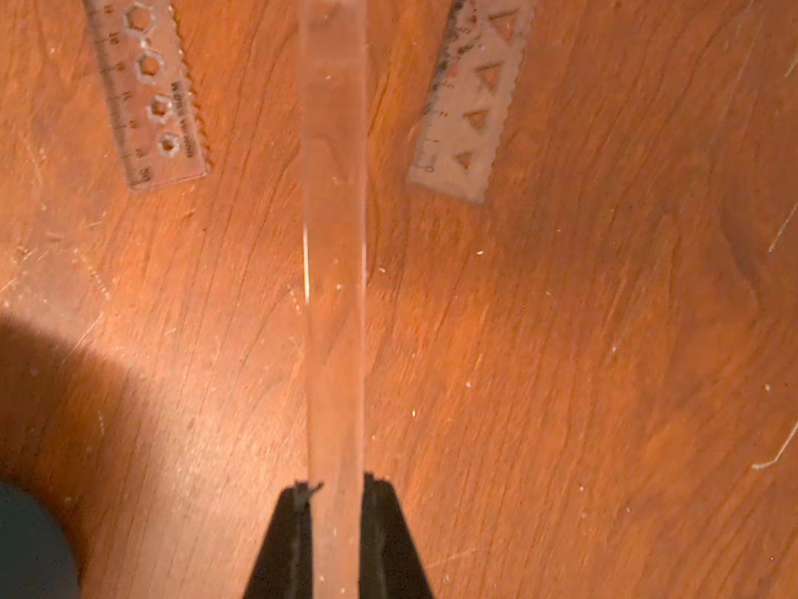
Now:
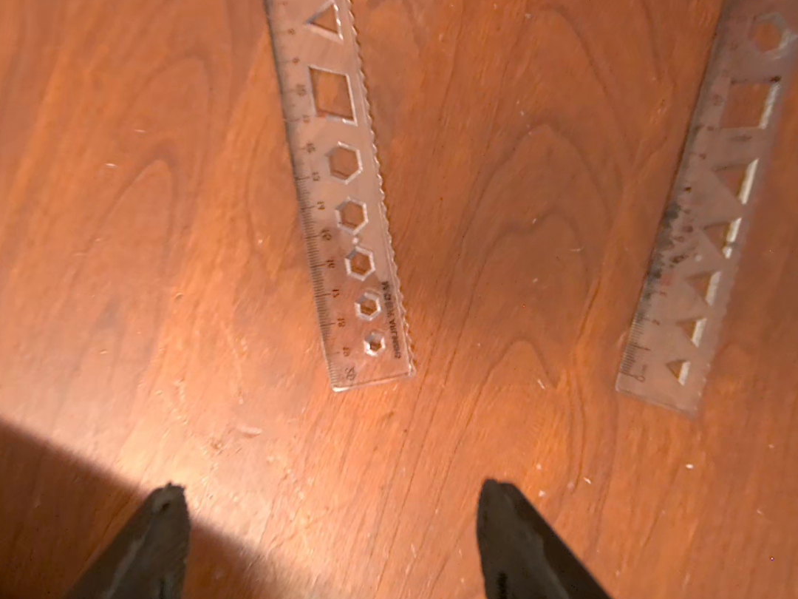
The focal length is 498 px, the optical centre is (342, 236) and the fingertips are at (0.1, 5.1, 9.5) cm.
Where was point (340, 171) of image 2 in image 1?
out of view
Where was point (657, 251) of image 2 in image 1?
[444, 44]
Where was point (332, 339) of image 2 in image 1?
[125, 142]
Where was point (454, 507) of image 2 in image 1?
[255, 300]
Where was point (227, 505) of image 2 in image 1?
[37, 307]
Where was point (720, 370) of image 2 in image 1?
[508, 159]
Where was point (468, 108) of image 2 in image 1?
out of view
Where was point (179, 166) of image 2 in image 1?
out of view
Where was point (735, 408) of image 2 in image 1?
[524, 195]
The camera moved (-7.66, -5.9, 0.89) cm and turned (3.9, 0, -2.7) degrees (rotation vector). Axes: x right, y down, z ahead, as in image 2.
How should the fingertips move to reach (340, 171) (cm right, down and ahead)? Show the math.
Match in image 1: out of view, so can't triangulate
Depth ~ 18.4 cm
Right of the camera = (x - centre x) * depth / focal length = (340 - 342) * 18.4 / 498 = -0.1 cm
Down from the camera = (y - centre y) * depth / focal length = (171 - 236) * 18.4 / 498 = -2.4 cm
Offset = (right, down, depth) - fingertips = (-0.1, -2.4, 18.4) - (0.1, 5.1, 9.5) = (-0.2, -7.5, 8.9) cm
Is that point where the fingertips would close? no
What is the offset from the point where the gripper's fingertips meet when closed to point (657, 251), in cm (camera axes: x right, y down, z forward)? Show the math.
Match in image 1: (444, 44)
Lens distortion: small
Corrected for the turn = (444, 44) rotated by (-3.9, 0, 2.7) degrees = (450, 87)
Parallax in x = 450 - 657 = -207 px
Pixels from centre = 450 - 342 = 108 px
Depth = (focal length * move right - pixels from centre * move ahead) / parallax = (498 * (-7.66) - 108 * 0.89) / (-207) = (-3814.68 - 96.12) / (-207) = -3910.8 / (-207) = 18.9 cm
Right of the camera = (x - centre x) * depth / focal length = (657 - 342) * 18.9 / 498 = 12.0 cm
Down from the camera = (y - centre y) * depth / focal length = (251 - 236) * 18.9 / 498 = 0.6 cm
Offset = (right, down, depth) - fingertips = (12.0, 0.6, 18.9) - (0.1, 5.1, 9.5) = (11.9, -4.5, 9.4) cm
Is that point where the fingertips would close? no
